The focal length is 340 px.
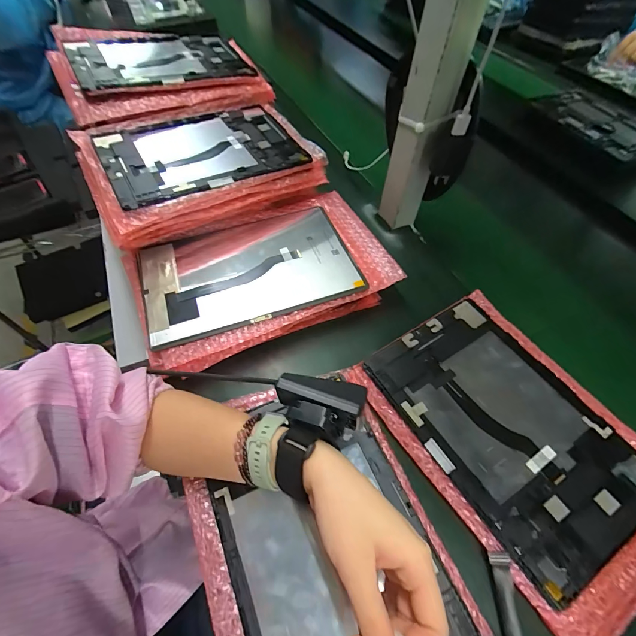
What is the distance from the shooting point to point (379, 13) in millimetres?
1188

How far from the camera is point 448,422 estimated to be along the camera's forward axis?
1.080ft

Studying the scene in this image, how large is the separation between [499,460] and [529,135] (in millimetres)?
716

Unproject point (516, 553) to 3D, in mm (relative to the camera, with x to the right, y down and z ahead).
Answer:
(163, 193, 270)

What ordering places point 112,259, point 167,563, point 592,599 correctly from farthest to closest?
point 112,259 → point 167,563 → point 592,599

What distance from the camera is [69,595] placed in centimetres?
22.5

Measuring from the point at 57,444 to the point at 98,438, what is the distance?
2.4 centimetres

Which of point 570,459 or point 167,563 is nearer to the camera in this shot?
point 570,459

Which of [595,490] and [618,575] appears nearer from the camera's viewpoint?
[618,575]

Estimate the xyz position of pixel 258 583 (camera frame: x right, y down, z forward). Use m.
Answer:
(-0.049, 0.215, 0.263)

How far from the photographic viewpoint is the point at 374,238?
0.443 metres

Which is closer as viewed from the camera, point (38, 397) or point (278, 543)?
point (38, 397)

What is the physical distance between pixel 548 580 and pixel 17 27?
1.357m

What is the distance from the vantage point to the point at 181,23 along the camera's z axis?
2.827 feet

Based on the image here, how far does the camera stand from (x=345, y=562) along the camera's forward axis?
19.6 centimetres

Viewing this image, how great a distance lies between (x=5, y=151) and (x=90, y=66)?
1.517 ft

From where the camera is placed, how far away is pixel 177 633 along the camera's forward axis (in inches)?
13.69

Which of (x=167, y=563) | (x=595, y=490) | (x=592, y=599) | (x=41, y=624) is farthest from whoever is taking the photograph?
(x=167, y=563)

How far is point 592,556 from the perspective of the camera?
26.7 centimetres

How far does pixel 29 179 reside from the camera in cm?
69.5

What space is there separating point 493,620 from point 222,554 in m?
0.223

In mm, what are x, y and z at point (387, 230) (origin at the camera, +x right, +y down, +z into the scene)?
(101, -128, 503)

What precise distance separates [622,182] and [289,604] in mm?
856
